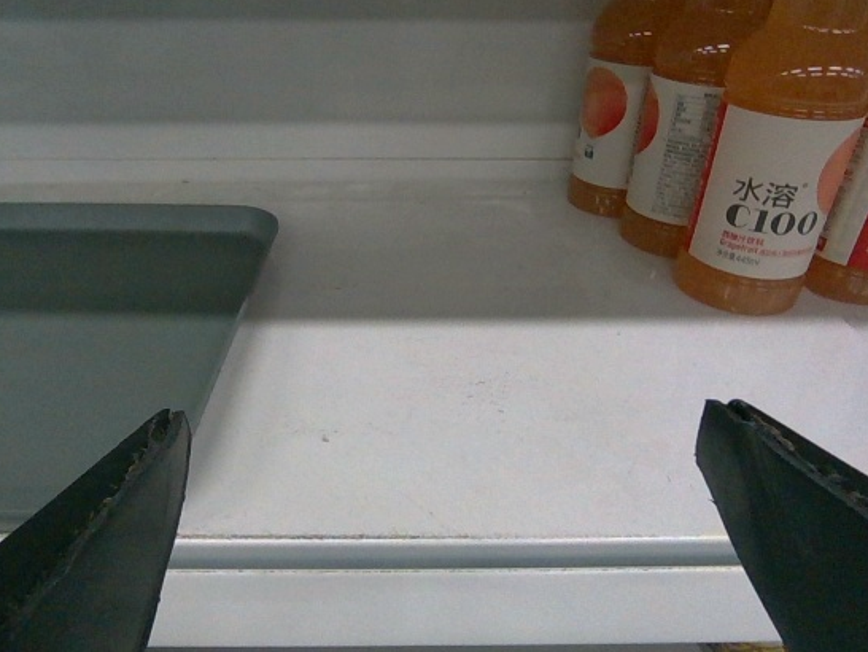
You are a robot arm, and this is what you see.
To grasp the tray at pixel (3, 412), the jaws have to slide left.
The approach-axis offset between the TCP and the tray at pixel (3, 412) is 12.8 cm.
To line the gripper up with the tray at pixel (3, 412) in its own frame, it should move 17.5 cm to the left and 11.6 cm down.
